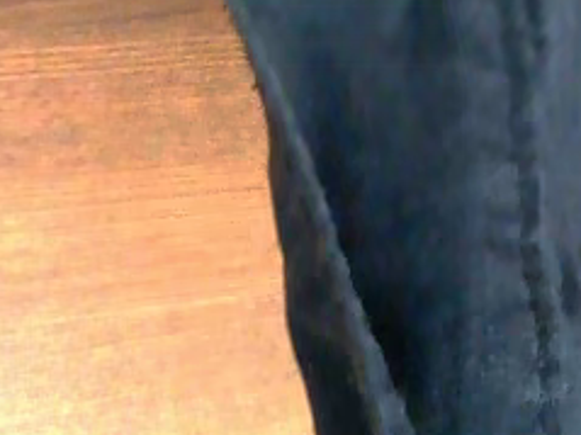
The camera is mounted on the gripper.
Distance of pixel x=181, y=49 from camera < 70 cm?
yep
Pixel x=59, y=273 is how far from pixel x=190, y=188? Measure in cm.
5.3 cm
Looking at this photo, what's the depth of pixel x=190, y=188? Measure in cm.
29.2 cm
